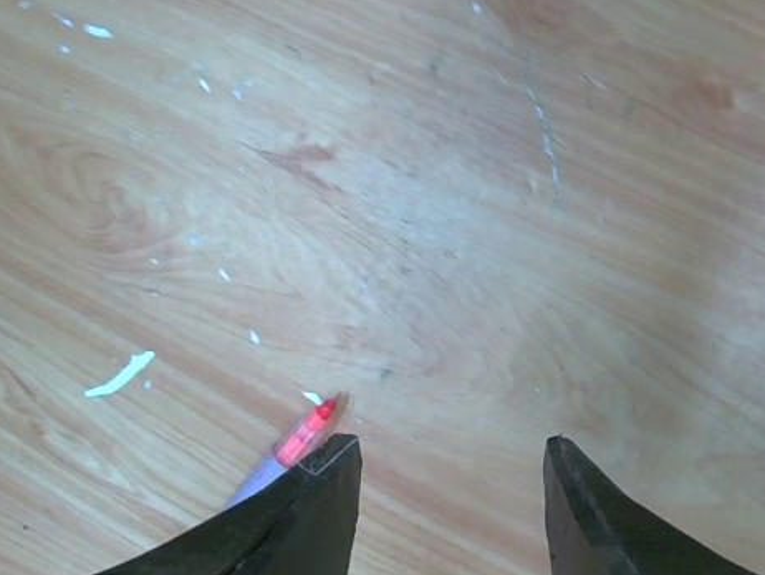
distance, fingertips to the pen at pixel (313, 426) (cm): 8.7
